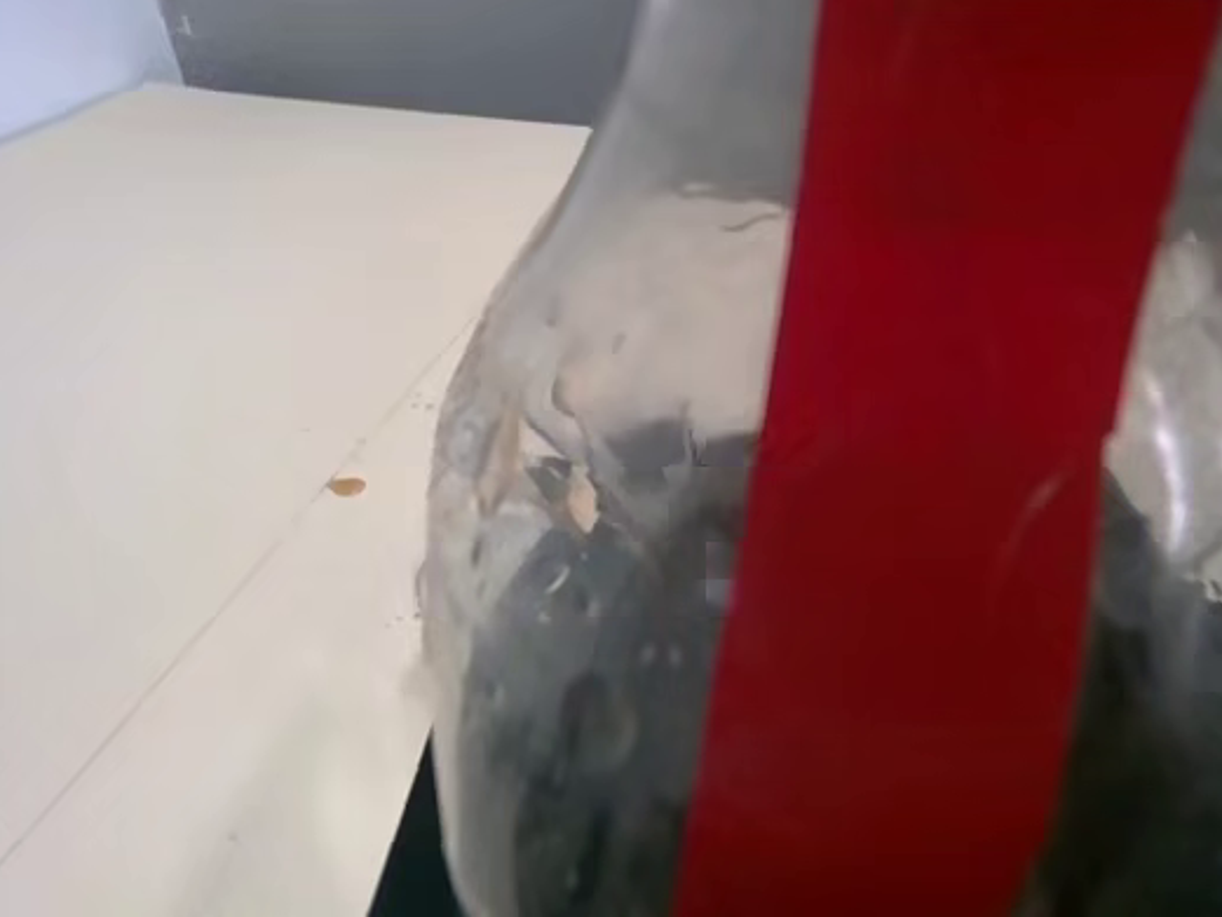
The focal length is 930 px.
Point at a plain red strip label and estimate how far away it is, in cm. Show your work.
Pixel: (1002, 94)
Opposite edges: (767, 419), (1099, 472)
Size in the image = √((1099 - 767)² + (472 - 419)²) = 336 px
True size ≈ 2.0 cm
Depth = focal length · true size / size in the image = 930 · 2.0 / 336 = 5.5 cm
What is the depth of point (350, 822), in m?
0.227
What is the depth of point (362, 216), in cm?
53.2
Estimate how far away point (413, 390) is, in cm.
38.7
